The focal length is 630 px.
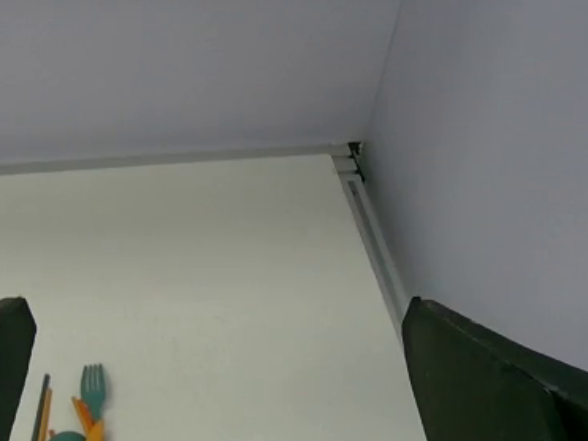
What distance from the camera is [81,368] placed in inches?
22.85

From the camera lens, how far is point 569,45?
46.8 cm

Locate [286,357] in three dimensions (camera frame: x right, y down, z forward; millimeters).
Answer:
(-9, 136, 621)

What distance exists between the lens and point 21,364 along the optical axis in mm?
136

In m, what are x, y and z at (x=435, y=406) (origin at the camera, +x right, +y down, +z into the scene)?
(0.028, 0.038, 0.131)

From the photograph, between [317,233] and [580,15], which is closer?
[580,15]

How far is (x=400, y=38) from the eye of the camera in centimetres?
73.3

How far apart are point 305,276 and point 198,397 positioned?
183 mm

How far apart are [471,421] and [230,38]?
0.655 metres

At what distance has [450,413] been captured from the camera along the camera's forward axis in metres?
0.122

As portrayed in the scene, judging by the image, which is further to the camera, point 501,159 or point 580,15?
point 501,159

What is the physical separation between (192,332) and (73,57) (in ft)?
1.099

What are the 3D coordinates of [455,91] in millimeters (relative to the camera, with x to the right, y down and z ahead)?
(153, -124, 622)

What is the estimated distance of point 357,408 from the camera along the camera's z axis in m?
0.596

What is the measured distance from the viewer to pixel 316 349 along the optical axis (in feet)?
2.074

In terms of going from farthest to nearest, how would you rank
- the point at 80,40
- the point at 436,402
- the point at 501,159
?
the point at 80,40 → the point at 501,159 → the point at 436,402

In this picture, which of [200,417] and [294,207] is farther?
[294,207]

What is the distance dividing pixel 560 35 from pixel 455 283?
0.260 m

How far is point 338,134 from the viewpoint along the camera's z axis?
2.818 feet

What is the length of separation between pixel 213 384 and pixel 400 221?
0.306 meters

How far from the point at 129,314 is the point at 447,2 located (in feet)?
1.447

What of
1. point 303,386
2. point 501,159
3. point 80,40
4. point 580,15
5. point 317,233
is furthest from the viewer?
point 317,233

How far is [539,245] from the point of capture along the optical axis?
20.27 inches
